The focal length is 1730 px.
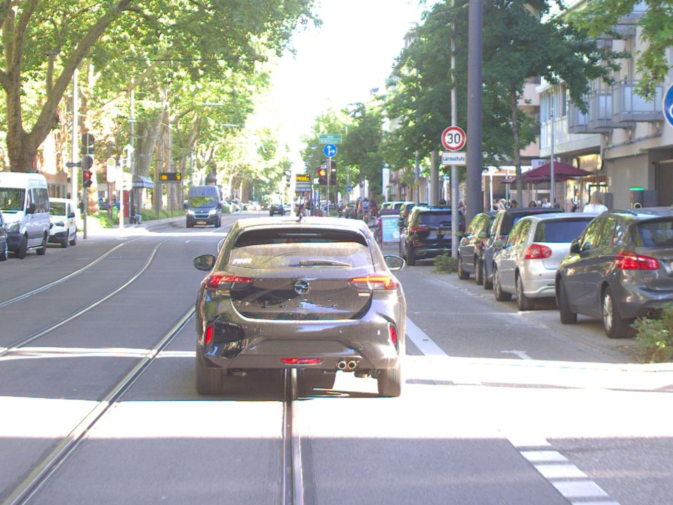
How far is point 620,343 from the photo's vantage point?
2017cm

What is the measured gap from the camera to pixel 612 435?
38.6 feet

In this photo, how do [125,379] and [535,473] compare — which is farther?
[125,379]

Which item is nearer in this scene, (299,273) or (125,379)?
(299,273)

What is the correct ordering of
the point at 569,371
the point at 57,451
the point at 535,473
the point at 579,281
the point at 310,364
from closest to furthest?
the point at 535,473
the point at 57,451
the point at 310,364
the point at 569,371
the point at 579,281

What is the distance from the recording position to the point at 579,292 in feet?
77.4

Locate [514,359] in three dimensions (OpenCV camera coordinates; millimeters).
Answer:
(1857, 1107, 18107)

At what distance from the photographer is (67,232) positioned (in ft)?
186

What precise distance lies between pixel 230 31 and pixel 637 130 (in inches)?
1064

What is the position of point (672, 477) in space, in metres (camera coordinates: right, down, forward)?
(1.94, 1.29, 10.02)

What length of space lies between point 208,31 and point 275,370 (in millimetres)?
61445

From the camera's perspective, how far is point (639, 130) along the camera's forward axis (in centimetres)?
5437

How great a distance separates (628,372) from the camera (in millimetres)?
17015

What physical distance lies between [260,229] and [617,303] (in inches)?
344

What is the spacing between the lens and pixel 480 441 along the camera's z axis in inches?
455

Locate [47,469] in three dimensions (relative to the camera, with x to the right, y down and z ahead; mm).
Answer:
(-1689, 1260, 10141)

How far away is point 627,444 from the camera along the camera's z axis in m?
11.5

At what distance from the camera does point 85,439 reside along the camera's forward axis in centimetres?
1150

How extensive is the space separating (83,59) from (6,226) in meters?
31.7

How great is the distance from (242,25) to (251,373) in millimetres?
54448

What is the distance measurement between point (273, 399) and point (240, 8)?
5715 centimetres

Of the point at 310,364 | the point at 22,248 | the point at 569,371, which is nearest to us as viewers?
the point at 310,364

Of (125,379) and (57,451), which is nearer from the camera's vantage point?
(57,451)
